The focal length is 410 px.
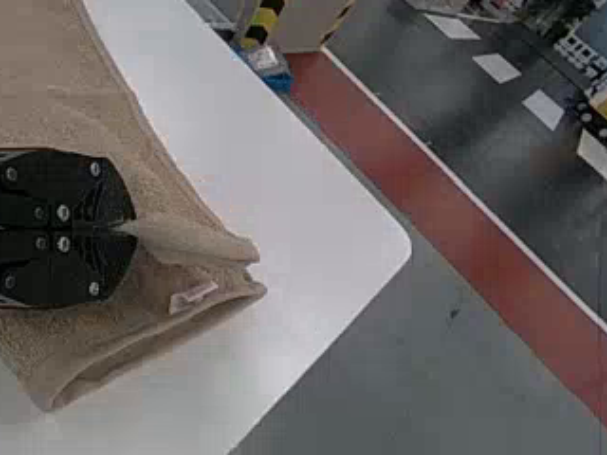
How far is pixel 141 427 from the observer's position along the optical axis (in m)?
0.22

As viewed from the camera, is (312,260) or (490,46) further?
(490,46)

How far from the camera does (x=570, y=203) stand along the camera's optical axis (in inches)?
154.45

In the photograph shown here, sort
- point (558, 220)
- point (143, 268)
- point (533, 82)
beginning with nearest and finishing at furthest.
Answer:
1. point (143, 268)
2. point (558, 220)
3. point (533, 82)

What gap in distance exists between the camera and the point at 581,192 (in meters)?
4.39

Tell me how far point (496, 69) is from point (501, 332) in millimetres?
5377

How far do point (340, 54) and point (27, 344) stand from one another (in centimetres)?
332.4

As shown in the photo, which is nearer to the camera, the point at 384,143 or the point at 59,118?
the point at 59,118

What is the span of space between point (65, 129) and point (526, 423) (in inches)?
78.26

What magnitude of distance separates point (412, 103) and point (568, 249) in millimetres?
1592

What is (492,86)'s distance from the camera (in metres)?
5.39

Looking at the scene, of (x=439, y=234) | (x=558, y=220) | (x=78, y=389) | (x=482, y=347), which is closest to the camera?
(x=78, y=389)

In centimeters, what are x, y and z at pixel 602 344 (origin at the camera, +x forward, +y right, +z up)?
(249.2, 171.5, -67.3)

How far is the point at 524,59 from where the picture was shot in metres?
8.39

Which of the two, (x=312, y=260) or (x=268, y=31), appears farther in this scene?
(x=268, y=31)

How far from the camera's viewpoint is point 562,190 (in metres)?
4.07

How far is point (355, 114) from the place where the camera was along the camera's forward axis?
2.66 metres

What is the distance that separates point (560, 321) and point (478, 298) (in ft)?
2.22

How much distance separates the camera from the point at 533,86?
7.05 metres

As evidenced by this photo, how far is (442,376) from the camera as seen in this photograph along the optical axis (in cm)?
162.2

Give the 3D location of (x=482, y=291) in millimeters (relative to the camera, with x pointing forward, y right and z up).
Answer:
(2153, 902, -322)

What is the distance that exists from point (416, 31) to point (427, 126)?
8.302ft

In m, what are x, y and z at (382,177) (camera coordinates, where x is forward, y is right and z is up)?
(2.326, 0.431, 0.280)
